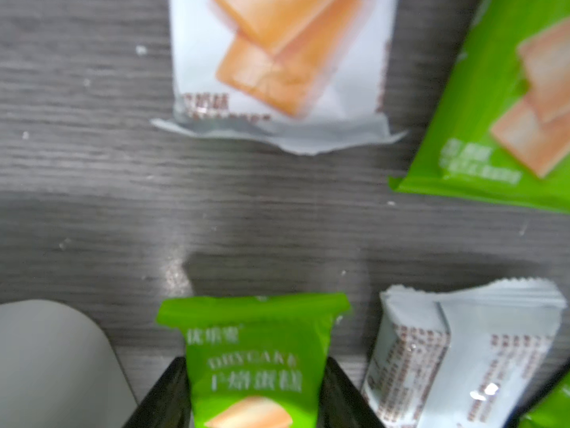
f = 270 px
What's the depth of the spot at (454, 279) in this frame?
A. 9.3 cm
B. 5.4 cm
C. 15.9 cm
A
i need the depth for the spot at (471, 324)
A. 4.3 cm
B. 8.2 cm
B
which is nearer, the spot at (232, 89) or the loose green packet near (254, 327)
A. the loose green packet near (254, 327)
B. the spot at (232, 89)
B
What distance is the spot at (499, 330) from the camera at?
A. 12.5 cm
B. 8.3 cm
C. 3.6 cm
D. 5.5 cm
B
